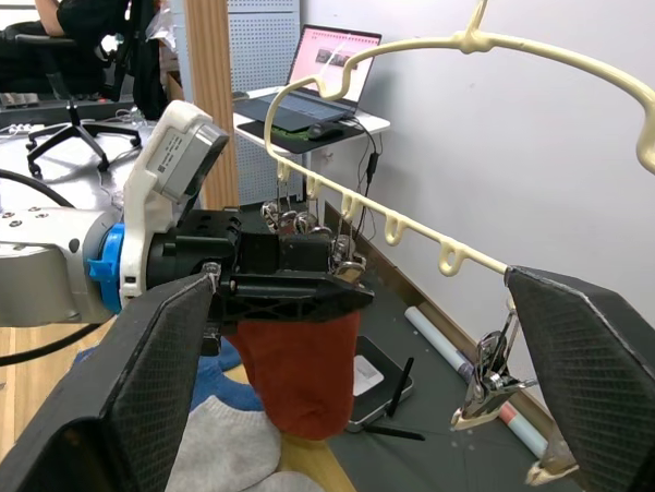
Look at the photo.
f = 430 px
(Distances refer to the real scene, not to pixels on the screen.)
Q1. I'd like to know the distance between pixel column 622, row 421 and pixel column 182, row 309.
A1. Estimated: 77 millimetres.

Q2. Which of pixel column 143, row 220 and pixel column 182, row 309 is the camera farther from?
A2. It's pixel column 143, row 220.

Q3. How far does pixel column 218, row 207 lie from the point of view of this shot?
A3. 586 millimetres.

Q4. Range to pixel column 397, row 398?
A4. Somewhere near 1028 millimetres.

Q5. How far off is pixel column 299, row 7 from whoever took this picture?
A5. Maybe 1582 millimetres.

Q6. Quick one: depth of pixel column 622, row 421?
A6. Depth: 66 millimetres.

Q7. Determine whether pixel column 554, row 363 is positioned at a distance of less than 100 millimetres from the camera. (Y/N)
A7. Y

